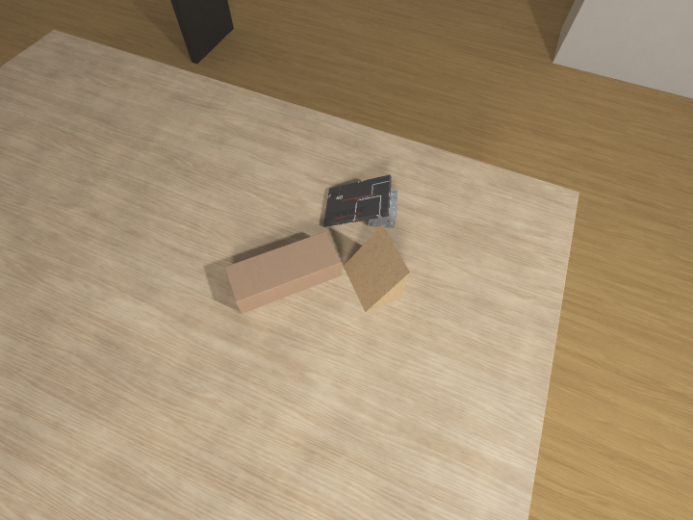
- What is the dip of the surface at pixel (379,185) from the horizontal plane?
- 26 degrees
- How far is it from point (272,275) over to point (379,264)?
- 141 mm
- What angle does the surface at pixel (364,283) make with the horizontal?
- 54 degrees
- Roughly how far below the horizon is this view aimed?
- 60 degrees
